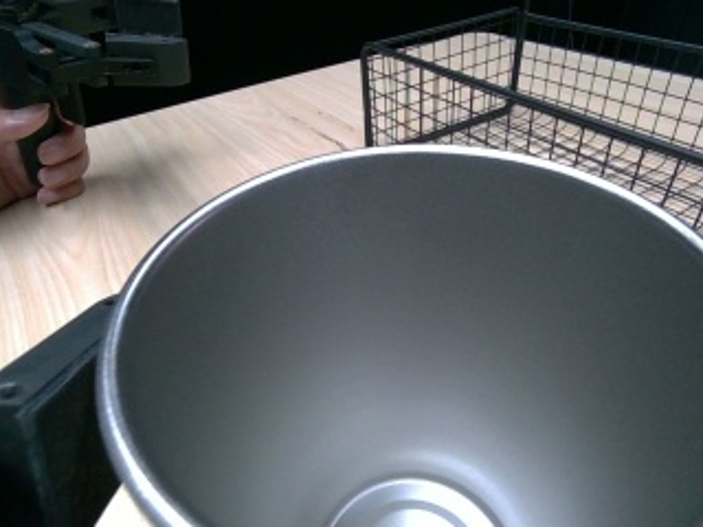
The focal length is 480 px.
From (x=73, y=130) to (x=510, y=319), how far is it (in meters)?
0.32

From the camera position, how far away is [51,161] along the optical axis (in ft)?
1.00

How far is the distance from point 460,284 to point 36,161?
31.3cm

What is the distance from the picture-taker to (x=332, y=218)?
88mm

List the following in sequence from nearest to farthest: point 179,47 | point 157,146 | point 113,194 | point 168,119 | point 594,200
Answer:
point 594,200
point 179,47
point 113,194
point 157,146
point 168,119

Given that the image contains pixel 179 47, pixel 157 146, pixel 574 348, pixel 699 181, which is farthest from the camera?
pixel 157 146

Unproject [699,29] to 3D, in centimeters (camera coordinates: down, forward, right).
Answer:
(-64.0, 127.8, 95.1)

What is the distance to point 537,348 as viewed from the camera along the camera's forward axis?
0.10 meters

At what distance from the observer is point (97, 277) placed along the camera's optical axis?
10.18 inches

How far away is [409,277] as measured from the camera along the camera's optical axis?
0.10 m

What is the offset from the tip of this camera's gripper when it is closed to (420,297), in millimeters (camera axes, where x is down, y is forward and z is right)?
(1, -4, 5)

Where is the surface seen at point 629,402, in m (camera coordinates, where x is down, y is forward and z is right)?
(0.022, 0.073, 0.043)

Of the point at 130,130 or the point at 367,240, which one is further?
the point at 130,130

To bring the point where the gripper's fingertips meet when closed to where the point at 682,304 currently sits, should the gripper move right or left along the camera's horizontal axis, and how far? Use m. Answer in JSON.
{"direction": "right", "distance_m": 0.041}

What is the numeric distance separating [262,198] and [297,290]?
2.1 cm

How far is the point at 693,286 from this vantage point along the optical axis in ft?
0.22

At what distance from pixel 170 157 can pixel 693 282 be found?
37.4cm

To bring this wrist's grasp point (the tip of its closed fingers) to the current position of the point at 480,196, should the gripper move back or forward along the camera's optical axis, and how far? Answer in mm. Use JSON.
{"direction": "back", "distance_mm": 27}

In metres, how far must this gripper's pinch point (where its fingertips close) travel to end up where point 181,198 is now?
0.25

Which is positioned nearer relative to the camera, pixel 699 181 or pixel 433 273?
pixel 433 273

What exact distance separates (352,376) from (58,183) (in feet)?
0.97

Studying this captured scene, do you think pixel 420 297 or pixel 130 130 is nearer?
pixel 420 297

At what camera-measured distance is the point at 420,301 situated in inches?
4.27

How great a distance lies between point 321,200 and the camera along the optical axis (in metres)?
0.09

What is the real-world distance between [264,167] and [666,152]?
255mm

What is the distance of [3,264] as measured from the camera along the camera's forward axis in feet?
0.90

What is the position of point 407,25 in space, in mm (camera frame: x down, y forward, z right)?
(-605, 1205, 142)
